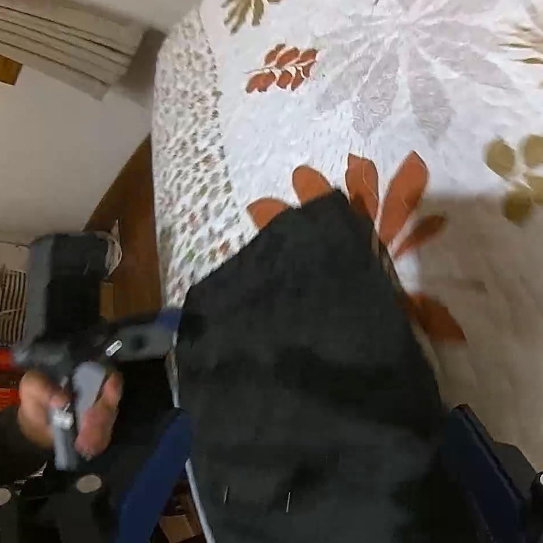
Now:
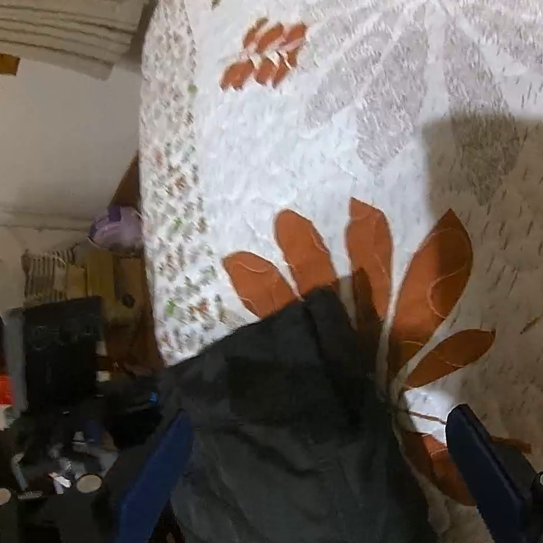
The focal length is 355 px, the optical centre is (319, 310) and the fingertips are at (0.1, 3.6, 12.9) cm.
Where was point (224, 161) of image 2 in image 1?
[249, 140]
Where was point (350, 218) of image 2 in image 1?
[348, 166]
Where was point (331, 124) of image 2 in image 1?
[336, 111]
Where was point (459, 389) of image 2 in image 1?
[428, 253]
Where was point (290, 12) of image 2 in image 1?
[303, 41]
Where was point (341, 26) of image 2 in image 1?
[341, 51]
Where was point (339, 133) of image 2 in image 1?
[341, 116]
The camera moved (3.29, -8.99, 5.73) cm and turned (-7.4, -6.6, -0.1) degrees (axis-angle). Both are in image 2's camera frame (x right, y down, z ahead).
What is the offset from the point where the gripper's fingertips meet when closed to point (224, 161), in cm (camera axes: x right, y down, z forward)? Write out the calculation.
Same point in image 1: (249, 140)
Lens distortion: too large to triangulate
Estimated depth ≈ 21.3 cm
Right of the camera ≈ -6.3 cm
Down from the camera ≈ -9.9 cm
From the fingertips = (right, down, depth) - fingertips = (-6.3, -9.9, 21.3) - (0.1, 3.6, 12.9) = (-6.4, -13.5, 8.4) cm
Would the fingertips close on that exact spot? no
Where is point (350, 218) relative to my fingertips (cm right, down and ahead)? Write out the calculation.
Same point in image 1: (348, 166)
Lens distortion: too large to triangulate
Estimated depth ≈ 15.8 cm
Right of the camera = (x - centre x) · depth / focal length = (350 - 319) · 15.8 / 355 = 1.4 cm
Down from the camera = (y - centre y) · depth / focal length = (218 - 310) · 15.8 / 355 = -4.1 cm
From the fingertips = (right, down, depth) - fingertips = (1.4, -4.1, 15.8) - (0.1, 3.6, 12.9) = (1.3, -7.7, 2.9) cm
Would the fingertips close on that exact spot? no
